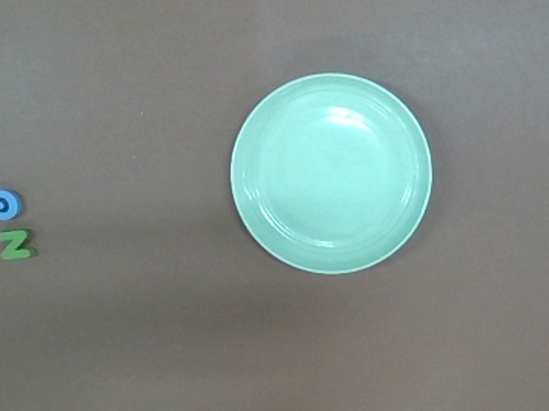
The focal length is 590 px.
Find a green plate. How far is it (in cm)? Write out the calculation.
Location: (332, 172)
Opposite edges: (229, 173), (432, 173)
Size in the image = 432 − 229 = 203 px
Actual size ≈ 20.0 cm
Depth = focal length × actual size ÷ size in the image = 590 × 20.0 ÷ 203 = 58.1 cm
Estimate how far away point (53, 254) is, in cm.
61.7
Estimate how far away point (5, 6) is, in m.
0.58
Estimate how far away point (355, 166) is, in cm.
59.7
